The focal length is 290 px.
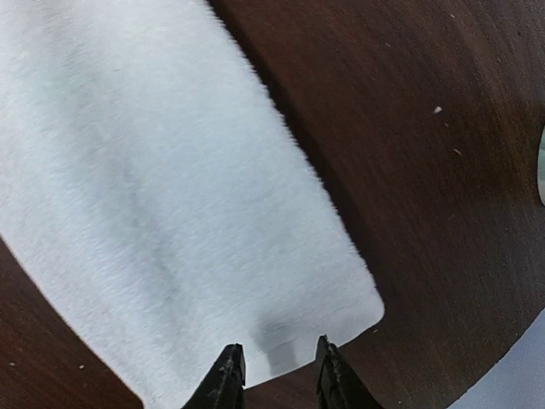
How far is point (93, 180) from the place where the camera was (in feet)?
0.302

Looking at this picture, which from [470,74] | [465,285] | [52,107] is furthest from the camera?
[465,285]

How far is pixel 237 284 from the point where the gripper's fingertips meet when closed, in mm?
35

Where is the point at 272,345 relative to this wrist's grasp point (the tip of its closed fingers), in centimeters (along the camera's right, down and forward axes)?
(-0.3, 1.3, 3.3)

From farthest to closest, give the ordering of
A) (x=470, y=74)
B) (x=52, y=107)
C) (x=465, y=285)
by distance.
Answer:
1. (x=465, y=285)
2. (x=470, y=74)
3. (x=52, y=107)

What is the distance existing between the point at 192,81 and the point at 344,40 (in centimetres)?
5.8

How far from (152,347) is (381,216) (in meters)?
0.119

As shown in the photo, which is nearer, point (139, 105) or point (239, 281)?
point (139, 105)

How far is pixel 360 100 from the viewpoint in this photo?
0.338ft

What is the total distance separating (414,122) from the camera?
109mm

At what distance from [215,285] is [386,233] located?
7.6cm

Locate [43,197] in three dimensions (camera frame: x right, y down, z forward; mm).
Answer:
(-93, -2, 89)

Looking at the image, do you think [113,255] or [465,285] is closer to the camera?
[113,255]

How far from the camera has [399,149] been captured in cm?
11.1

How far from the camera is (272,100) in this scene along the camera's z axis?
0.319 feet

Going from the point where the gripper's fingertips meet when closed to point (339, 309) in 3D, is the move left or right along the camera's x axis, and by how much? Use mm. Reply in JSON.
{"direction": "right", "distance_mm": 28}

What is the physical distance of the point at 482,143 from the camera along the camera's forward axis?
0.119m

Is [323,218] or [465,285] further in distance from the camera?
[465,285]

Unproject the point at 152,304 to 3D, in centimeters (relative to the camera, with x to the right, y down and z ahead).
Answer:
(-5.2, 4.3, 10.9)

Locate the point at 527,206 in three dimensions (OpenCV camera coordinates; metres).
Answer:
(0.165, 0.003, 0.140)

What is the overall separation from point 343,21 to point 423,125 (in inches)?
2.16

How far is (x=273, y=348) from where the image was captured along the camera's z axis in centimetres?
12.6

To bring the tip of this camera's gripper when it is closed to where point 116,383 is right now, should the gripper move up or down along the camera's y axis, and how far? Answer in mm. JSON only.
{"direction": "down", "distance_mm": 42}

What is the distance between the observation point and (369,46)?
98 mm

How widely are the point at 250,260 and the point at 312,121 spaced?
0.190 feet

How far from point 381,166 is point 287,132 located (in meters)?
0.041

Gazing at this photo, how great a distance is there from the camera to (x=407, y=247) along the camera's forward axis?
0.125 metres
